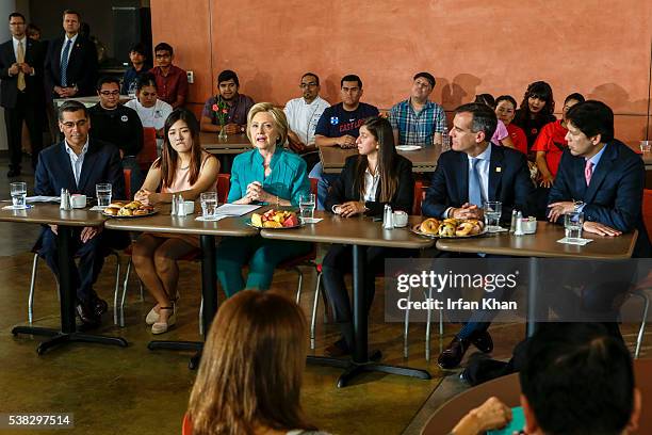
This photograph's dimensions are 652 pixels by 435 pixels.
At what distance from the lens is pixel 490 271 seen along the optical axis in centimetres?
507

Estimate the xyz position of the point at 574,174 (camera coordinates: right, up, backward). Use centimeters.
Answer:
(132, 23, -496)

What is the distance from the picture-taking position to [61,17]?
53.5 feet

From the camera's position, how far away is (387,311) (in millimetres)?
6070

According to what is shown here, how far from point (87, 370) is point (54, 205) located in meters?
1.04

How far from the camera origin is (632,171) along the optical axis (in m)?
4.74

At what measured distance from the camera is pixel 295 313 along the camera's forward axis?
2.12 meters

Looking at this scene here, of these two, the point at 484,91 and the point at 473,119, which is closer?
the point at 473,119

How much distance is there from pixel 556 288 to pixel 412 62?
4443 millimetres

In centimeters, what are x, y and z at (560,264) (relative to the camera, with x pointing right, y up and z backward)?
(121, -24, -482)

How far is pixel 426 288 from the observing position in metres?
5.34

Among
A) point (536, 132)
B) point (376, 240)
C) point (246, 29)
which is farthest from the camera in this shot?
point (246, 29)

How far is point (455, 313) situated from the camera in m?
5.44

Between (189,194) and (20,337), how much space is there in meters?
1.33

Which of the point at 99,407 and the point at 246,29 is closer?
the point at 99,407

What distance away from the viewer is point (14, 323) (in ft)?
19.3

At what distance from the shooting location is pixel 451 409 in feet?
7.77

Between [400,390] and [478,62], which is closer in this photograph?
[400,390]

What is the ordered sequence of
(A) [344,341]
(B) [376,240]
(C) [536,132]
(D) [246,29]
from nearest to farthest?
(B) [376,240] → (A) [344,341] → (C) [536,132] → (D) [246,29]

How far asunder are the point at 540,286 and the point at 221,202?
7.70ft

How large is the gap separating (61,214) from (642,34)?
17.3 ft

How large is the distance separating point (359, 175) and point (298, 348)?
3.33 metres

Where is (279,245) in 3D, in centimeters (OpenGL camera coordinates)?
(-26, -16, -534)
